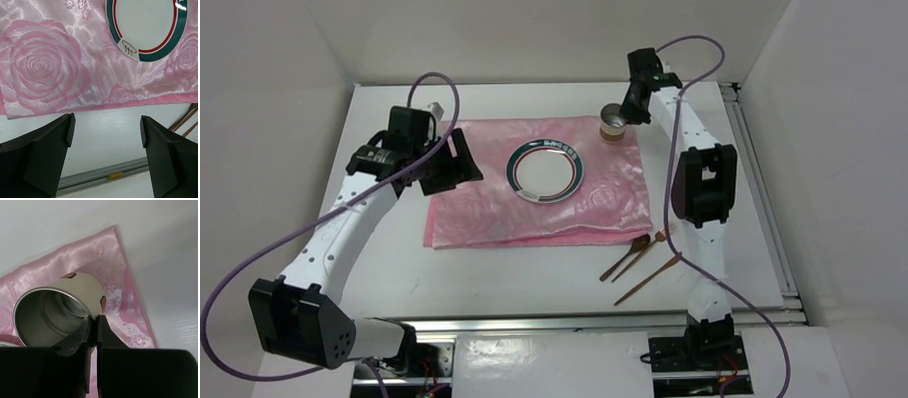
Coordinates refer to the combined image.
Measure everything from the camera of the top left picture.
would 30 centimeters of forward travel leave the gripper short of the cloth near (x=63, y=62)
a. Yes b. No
b
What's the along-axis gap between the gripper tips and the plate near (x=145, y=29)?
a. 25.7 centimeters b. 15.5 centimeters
a
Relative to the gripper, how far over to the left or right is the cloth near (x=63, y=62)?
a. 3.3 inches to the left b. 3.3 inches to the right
a
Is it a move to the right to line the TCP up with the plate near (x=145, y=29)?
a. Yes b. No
a
